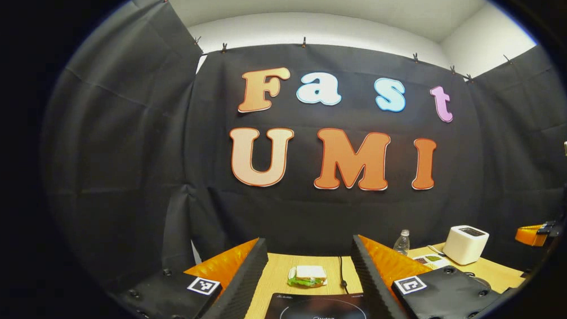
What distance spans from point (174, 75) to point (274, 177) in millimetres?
826

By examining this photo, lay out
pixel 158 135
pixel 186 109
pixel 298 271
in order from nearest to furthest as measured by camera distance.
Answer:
pixel 298 271 < pixel 158 135 < pixel 186 109

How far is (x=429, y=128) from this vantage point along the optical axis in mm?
714

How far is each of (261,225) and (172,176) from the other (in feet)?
1.656

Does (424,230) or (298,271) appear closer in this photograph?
(298,271)

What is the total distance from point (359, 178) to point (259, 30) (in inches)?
51.26

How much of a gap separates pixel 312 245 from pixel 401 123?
2.698 ft

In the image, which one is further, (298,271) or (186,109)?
(186,109)

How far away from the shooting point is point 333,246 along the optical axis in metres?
0.755

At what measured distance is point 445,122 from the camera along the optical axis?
2.288 feet

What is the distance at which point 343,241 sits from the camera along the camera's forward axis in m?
0.747

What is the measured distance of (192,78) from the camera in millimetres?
897

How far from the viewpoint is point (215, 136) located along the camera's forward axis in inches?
35.19

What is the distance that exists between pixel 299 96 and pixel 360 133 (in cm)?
36.8

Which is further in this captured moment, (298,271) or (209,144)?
(209,144)

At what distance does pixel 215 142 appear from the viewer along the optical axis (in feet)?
2.901

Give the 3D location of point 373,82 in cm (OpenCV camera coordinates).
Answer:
(46.9, -47.7, 79.3)

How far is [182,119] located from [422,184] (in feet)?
4.291

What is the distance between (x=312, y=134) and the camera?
2.686ft

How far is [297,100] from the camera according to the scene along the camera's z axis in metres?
0.848

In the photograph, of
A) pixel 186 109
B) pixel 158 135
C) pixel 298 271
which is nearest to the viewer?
pixel 298 271

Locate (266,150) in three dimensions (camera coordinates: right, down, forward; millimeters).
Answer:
(-83, -46, 845)

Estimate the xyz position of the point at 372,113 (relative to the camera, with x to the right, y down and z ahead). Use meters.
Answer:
(0.430, -0.259, 0.777)
